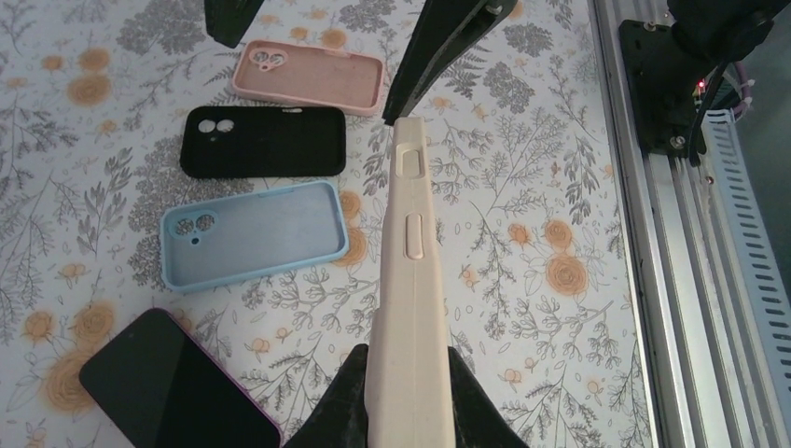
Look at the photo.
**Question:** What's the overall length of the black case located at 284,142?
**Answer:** Maybe 15.4 cm.

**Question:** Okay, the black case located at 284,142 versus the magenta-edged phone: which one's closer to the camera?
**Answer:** That's the magenta-edged phone.

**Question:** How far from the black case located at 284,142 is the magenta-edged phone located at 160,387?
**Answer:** About 23.1 cm.

